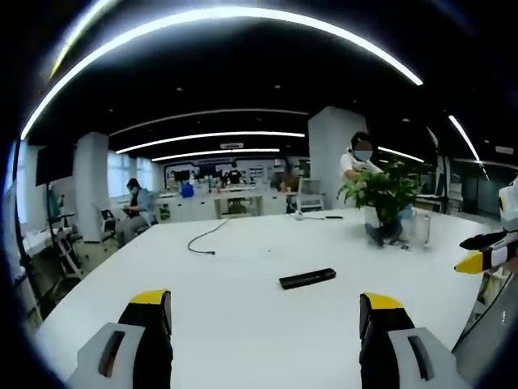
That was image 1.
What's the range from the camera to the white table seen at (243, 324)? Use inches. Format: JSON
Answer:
{"value_in": 10.3}
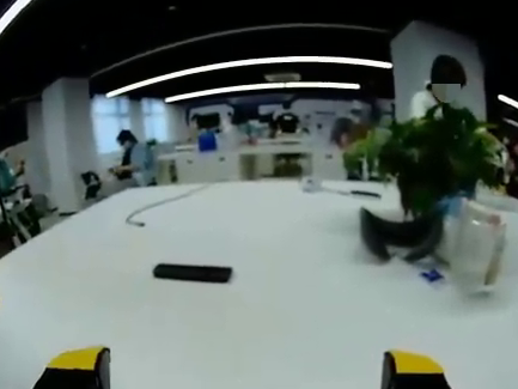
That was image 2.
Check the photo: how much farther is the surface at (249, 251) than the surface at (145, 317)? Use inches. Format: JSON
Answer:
{"value_in": 7.7}
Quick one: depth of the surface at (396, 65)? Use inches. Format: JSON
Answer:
{"value_in": 111.7}
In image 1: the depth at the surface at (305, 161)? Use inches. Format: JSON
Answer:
{"value_in": 167.6}
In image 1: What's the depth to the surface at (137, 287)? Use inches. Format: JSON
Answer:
{"value_in": 12.7}
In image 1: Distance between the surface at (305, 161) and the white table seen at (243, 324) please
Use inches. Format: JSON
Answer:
{"value_in": 171.8}
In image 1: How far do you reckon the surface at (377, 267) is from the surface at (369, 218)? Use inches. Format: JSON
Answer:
{"value_in": 12.7}
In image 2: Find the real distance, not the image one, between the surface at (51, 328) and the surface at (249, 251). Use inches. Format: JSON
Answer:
{"value_in": 16.2}
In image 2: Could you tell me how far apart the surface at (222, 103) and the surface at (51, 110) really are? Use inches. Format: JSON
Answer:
{"value_in": 121.0}
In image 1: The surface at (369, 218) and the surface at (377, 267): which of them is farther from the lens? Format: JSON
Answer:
{"value": "surface at (369, 218)"}
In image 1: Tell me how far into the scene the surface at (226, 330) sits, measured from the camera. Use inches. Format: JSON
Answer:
{"value_in": 9.6}
